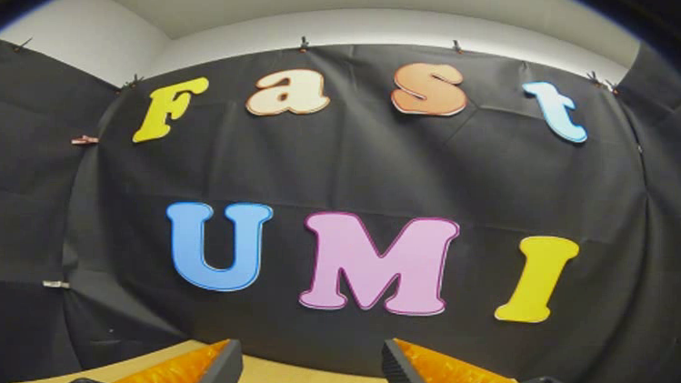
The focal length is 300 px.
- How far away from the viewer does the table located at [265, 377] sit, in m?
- Approximately 0.689 metres
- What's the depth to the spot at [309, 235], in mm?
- Approximately 688 millimetres
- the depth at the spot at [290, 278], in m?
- Approximately 0.690 metres
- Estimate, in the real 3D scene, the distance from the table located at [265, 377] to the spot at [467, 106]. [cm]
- Approximately 104.9 centimetres
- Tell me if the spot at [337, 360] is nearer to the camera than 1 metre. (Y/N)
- Y
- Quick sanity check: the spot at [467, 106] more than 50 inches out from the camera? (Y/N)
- N
